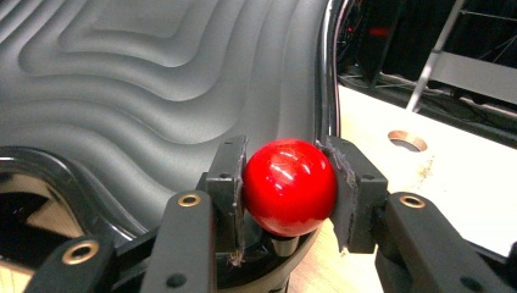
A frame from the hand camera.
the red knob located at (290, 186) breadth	3 centimeters
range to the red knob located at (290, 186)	8 centimeters
